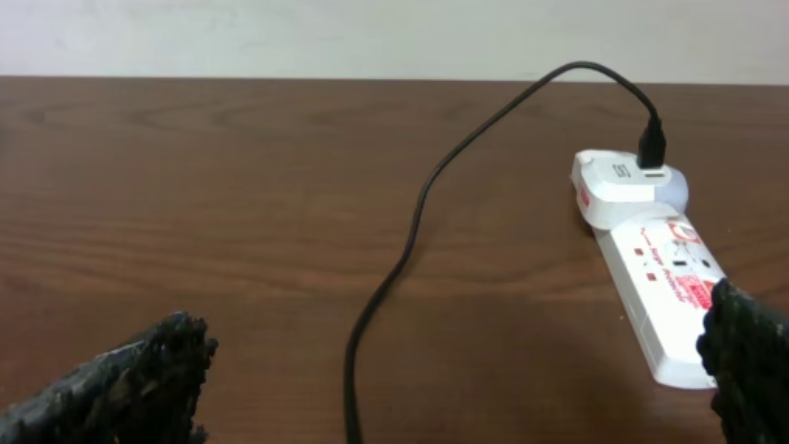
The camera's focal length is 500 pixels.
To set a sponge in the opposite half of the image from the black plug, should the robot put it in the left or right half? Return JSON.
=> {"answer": "left"}
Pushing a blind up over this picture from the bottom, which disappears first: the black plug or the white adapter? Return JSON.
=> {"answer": "the white adapter"}
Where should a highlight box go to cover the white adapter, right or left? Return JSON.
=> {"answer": "right"}
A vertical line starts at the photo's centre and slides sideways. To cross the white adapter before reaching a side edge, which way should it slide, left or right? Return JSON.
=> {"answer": "right"}
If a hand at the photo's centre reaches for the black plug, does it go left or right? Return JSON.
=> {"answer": "right"}
